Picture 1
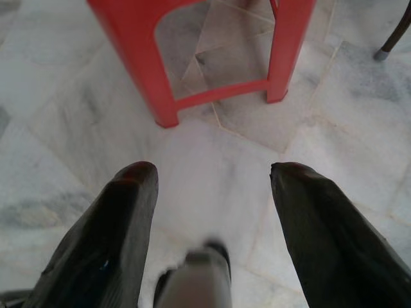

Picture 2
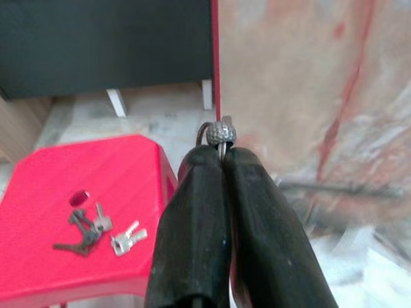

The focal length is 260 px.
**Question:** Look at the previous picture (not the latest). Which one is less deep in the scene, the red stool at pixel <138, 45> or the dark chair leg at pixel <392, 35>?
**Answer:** The red stool

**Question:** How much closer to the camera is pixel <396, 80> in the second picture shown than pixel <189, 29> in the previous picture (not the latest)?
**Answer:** 436 mm

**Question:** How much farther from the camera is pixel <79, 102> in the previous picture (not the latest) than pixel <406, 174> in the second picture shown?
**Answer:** 285 mm

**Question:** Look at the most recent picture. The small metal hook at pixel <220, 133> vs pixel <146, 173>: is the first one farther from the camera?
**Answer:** No

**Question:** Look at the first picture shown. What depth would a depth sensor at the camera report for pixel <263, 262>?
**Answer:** Around 617 mm

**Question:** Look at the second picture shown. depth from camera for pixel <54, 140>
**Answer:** Around 1129 mm

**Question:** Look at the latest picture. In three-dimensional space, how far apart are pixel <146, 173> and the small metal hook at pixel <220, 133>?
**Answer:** Around 347 mm

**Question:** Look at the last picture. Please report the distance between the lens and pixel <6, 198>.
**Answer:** Around 405 mm

